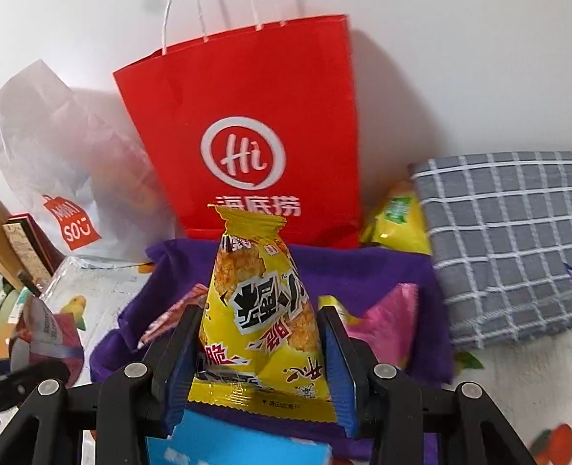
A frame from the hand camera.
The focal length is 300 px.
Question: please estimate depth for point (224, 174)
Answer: 30.8 centimeters

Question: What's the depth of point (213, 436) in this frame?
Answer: 18.3 centimeters

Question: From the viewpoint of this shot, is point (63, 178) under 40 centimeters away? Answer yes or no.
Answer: yes

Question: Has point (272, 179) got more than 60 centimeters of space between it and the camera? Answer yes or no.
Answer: no

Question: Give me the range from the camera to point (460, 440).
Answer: 5.0 centimeters

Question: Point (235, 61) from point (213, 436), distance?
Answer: 30.0 centimeters

